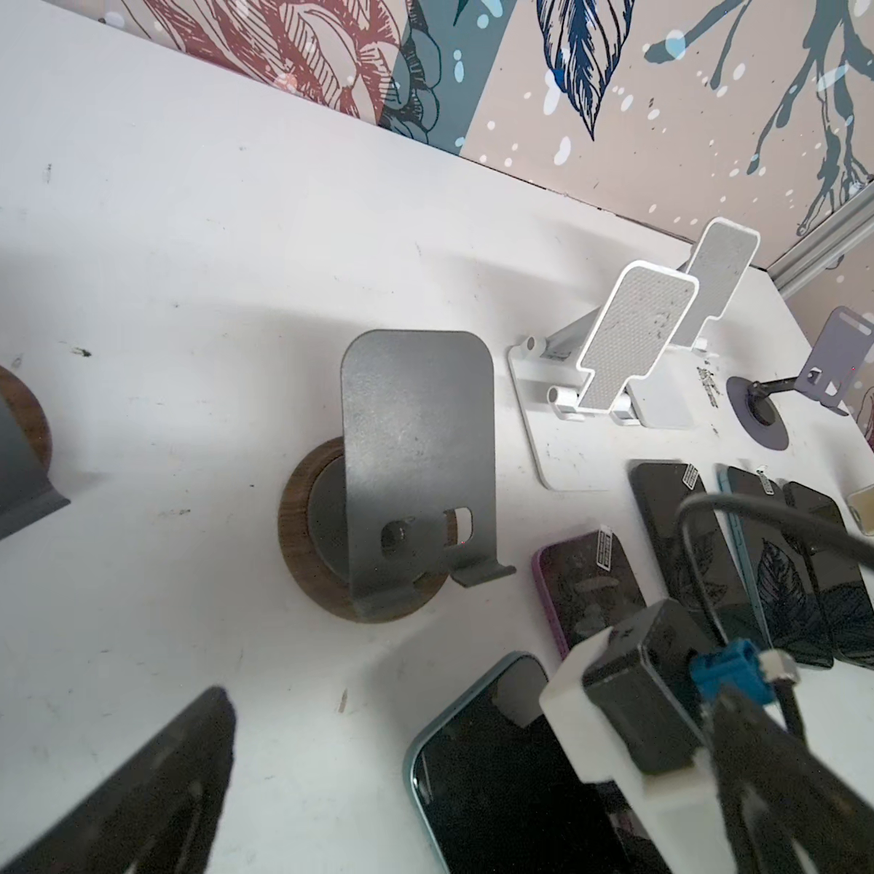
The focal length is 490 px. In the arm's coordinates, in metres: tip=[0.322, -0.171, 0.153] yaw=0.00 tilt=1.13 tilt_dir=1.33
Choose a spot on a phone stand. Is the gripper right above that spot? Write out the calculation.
Phone stand: pixel (385, 520)
Spot straight below the gripper: (301, 755)
Offset right in the image: about 0.005 m
Offset up in the image: about 0.069 m
Image right, in the arm's axes = (cos(yaw), sin(yaw)) = (cos(0.00), sin(0.00)) = (1.000, 0.000)
Image up, in the arm's axes = (-sin(yaw), cos(yaw)) = (0.000, 1.000)
Move = offset right * image right + offset up * image up = 0.005 * (1.000, 0.000) + 0.069 * (0.000, 1.000) = (0.005, 0.069) m
Goal = tip + move = (0.322, -0.171) + (0.005, 0.069) = (0.327, -0.102) m
Distance to move = sqrt(0.005^2 + 0.069^2) = 0.069 m
Lined up (within 0.02 m)? 0.069 >= 0.02, so no
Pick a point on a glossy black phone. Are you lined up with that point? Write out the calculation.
Glossy black phone: pixel (773, 566)
Spot straight below the gripper: (301, 755)
Offset right in the image: about 0.344 m
Offset up in the image: about 0.124 m
Image right, in the arm's axes = (cos(yaw), sin(yaw)) = (cos(0.00), sin(0.00)) = (1.000, 0.000)
Image up, in the arm's axes = (-sin(yaw), cos(yaw)) = (0.000, 1.000)
Move = offset right * image right + offset up * image up = 0.344 * (1.000, 0.000) + 0.124 * (0.000, 1.000) = (0.344, 0.124) m
Goal = tip + move = (0.322, -0.171) + (0.344, 0.124) = (0.666, -0.047) m
Distance to move = sqrt(0.344^2 + 0.124^2) = 0.366 m
Lined up (within 0.02 m)? 0.366 >= 0.02, so no
